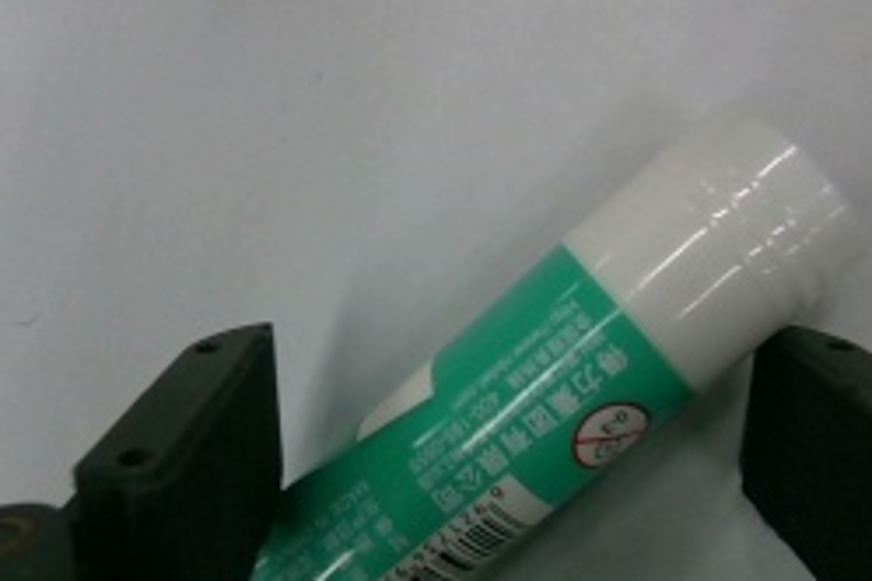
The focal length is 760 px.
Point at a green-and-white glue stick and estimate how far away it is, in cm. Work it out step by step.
Pixel: (555, 425)
Opposite edges: (446, 348), (567, 498)
Size in the image = √((567 - 446)² + (498 - 348)²) = 193 px
Real size ≈ 2.4 cm
Depth = focal length · real size / size in the image = 760 · 2.4 / 193 = 9.5 cm
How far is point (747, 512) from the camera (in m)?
0.108
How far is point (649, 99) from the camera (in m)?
0.107
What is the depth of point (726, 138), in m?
0.092
